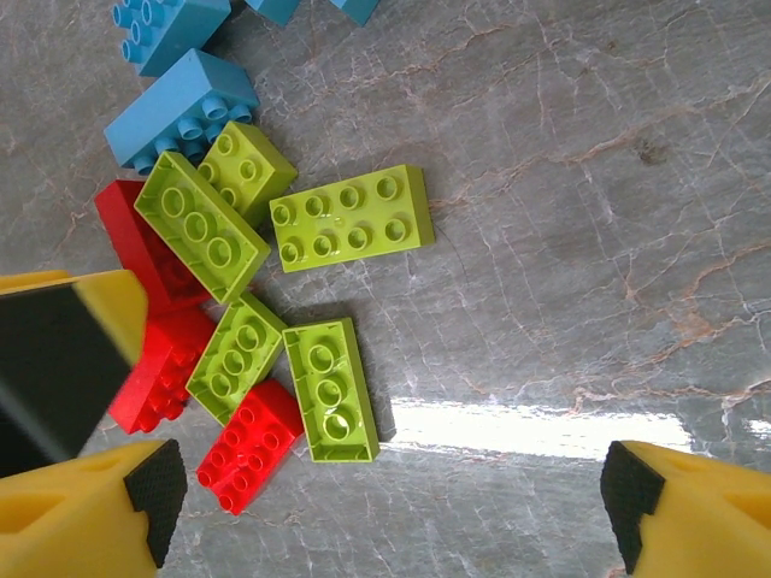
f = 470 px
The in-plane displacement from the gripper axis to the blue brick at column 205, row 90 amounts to 7.5 cm to the left and 6.0 cm up.
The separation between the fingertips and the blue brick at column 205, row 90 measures 16.6 cm.
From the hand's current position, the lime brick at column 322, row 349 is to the left.
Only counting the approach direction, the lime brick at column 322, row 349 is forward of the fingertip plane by 11.0 cm.
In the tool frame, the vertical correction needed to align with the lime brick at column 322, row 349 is 4.7 cm down.
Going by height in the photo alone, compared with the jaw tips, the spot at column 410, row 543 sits lower.
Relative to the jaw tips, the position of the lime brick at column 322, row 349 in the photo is higher.
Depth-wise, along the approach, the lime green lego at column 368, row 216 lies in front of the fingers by 10.8 cm.
